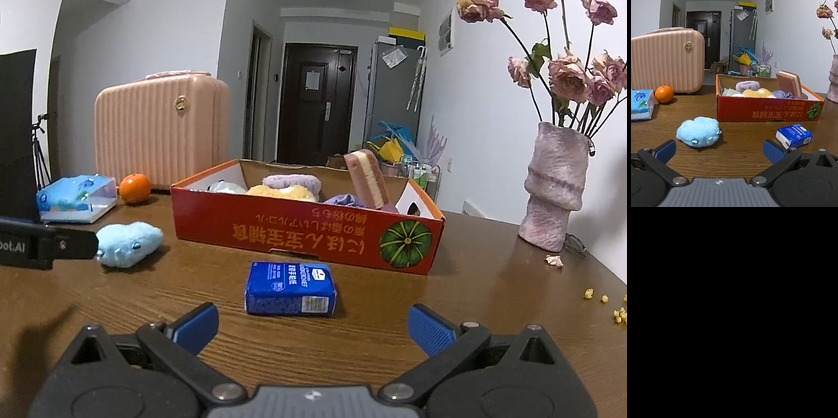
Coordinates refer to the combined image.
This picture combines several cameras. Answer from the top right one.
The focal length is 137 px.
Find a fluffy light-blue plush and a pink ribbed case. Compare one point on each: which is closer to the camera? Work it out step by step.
Fluffy light-blue plush: at (698, 132), depth ≈ 24.3 cm
Pink ribbed case: at (666, 61), depth ≈ 43.2 cm
Comparison: 24.3 < 43.2
Answer: fluffy light-blue plush
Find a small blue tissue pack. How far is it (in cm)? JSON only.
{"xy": [794, 134], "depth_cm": 25.2}
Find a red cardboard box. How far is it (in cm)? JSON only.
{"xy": [768, 110], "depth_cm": 32.8}
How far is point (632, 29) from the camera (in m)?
2.033
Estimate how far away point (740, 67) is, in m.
2.765
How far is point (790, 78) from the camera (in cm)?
35.6
